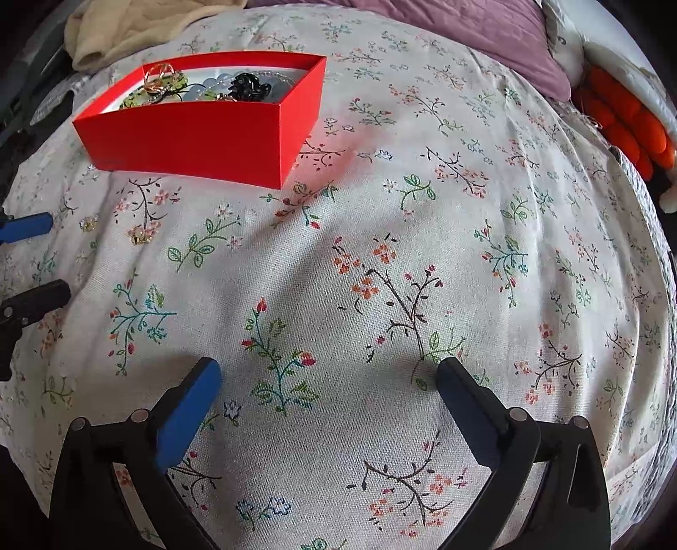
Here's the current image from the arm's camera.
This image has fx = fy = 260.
**Question:** How far from the camera would you say point (167,401) is? Use a full sentence.
**Answer:** In camera coordinates, point (167,401) has a depth of 2.7 inches.

**Question:** Depth reading at point (164,375)? Use a full sentence.
**Answer:** Looking through the camera, point (164,375) is about 3.8 inches away.

**Question:** Say the depth of point (196,227). Use a full sentence.
**Answer:** The distance between the lens and point (196,227) is 5.0 inches.

